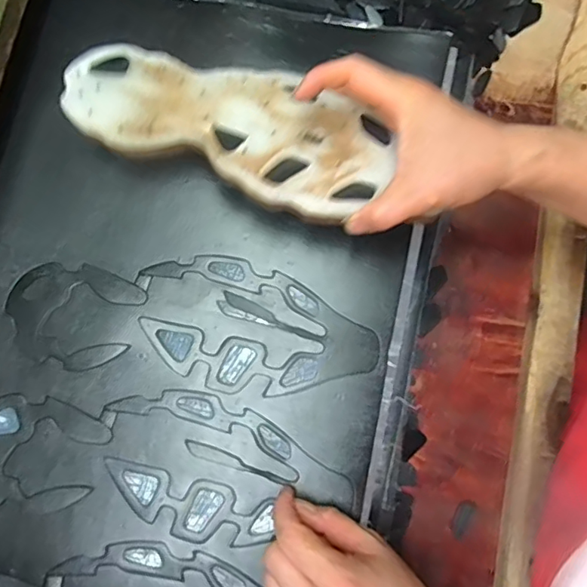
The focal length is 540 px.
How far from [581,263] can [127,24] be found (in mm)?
415

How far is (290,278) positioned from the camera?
15.79 inches

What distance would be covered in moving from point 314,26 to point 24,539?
442 millimetres

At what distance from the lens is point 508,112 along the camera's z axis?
0.47 m

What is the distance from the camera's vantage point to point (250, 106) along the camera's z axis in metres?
0.36

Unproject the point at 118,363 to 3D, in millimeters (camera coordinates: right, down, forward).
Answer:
(-129, 49, 391)

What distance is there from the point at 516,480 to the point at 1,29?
0.51 m

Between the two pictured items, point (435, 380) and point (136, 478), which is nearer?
point (136, 478)

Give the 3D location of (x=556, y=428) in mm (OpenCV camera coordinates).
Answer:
(194, 98, 420)

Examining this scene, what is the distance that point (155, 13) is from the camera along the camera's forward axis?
0.42 m

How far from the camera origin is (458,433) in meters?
0.44

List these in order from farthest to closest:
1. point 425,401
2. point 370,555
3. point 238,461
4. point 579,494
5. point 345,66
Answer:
point 425,401 → point 238,461 → point 370,555 → point 345,66 → point 579,494

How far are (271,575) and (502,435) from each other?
210 millimetres

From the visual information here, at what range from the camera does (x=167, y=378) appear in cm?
39.0

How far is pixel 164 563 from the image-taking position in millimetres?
379

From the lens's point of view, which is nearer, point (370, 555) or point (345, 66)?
point (345, 66)

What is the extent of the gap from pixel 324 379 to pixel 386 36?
0.27 meters

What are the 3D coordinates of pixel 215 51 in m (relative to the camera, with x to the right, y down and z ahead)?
(-0.065, -0.199, 0.422)

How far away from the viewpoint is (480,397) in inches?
17.60

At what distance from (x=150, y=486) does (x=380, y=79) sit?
31.2 cm

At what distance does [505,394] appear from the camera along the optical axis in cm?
45.0

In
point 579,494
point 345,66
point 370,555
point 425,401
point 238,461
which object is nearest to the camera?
point 579,494

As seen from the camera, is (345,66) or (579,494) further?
(345,66)
